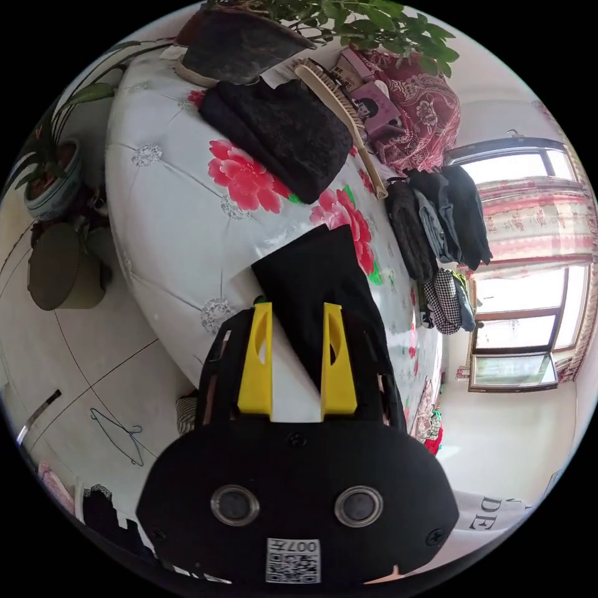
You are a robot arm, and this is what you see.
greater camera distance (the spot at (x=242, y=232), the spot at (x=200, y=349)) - the spot at (x=242, y=232)
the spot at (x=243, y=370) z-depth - 7 centimeters
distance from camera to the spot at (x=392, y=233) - 52 centimeters
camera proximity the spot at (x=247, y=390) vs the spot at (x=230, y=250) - the spot at (x=247, y=390)
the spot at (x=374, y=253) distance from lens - 39 centimeters
